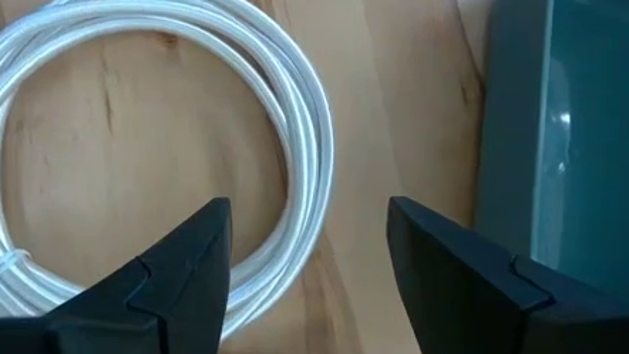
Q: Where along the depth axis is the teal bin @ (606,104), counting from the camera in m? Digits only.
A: 0.248
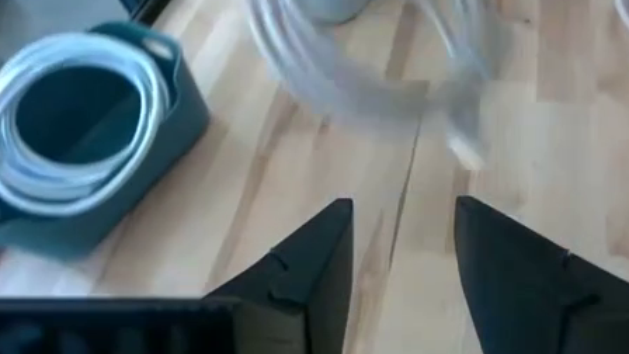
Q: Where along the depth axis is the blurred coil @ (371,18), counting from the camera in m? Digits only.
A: 0.471
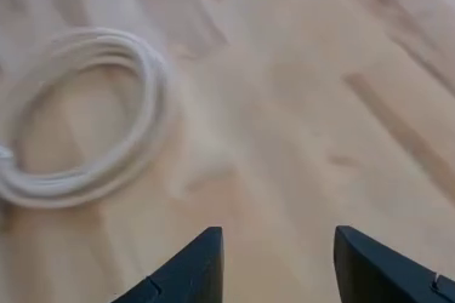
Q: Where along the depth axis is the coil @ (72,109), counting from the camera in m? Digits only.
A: 0.302
